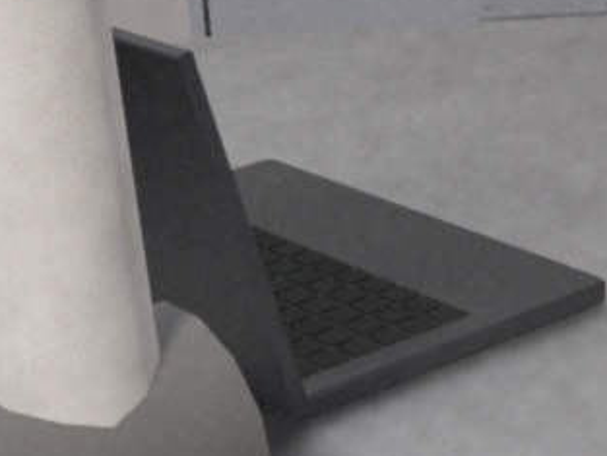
The distance from the camera to pixel column 427, row 423 comes out to 97.2 cm.
Of pixel column 511, row 162 and pixel column 144, row 163, the shallower in depth is pixel column 144, row 163.
Relative to the camera, pixel column 315, row 142 sits at a depth of 137.6 cm.
In this photo, of pixel column 565, row 311 and pixel column 179, row 371, the one closer to the camera is pixel column 179, row 371.
Pixel column 427, row 423 lies at a distance from pixel column 144, row 163 of about 17.7 cm.
The estimated distance from pixel column 179, row 371 to pixel column 315, row 142 is 66.2 cm.
